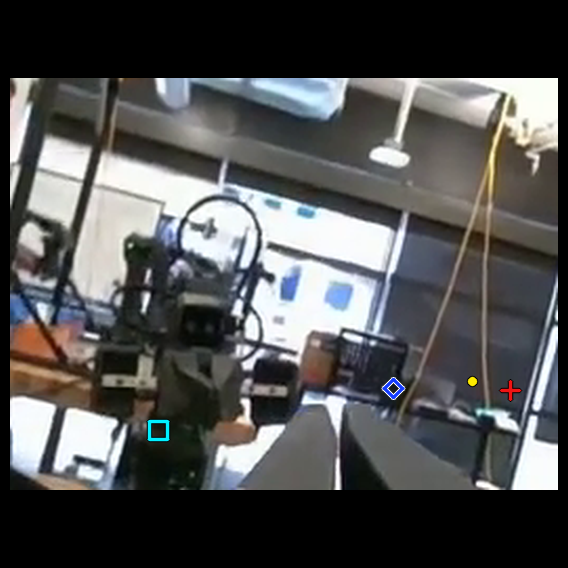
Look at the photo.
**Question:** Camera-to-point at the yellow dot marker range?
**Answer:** 475 cm.

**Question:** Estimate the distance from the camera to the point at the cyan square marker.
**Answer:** 74 cm.

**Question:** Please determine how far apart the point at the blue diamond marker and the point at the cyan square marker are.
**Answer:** 361 cm.

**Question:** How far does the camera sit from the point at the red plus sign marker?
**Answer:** 475 cm.

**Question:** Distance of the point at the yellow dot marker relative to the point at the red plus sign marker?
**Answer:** 27 cm.

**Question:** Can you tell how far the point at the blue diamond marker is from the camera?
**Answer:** 422 cm.

